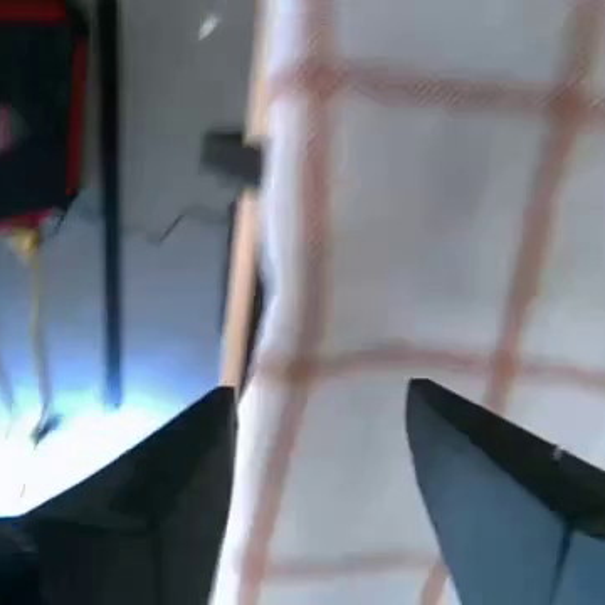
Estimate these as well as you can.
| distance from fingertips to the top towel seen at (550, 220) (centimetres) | 10.3 |
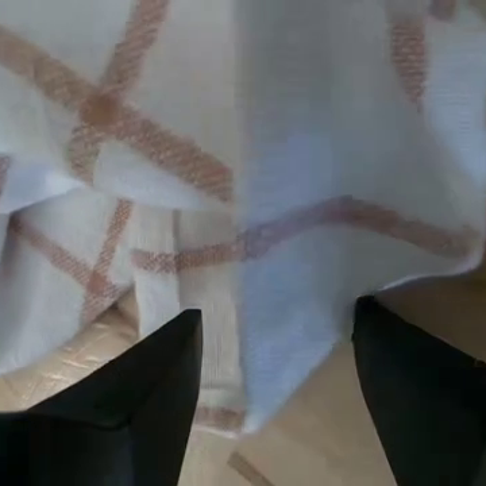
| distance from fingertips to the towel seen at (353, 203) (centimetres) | 3.5 |
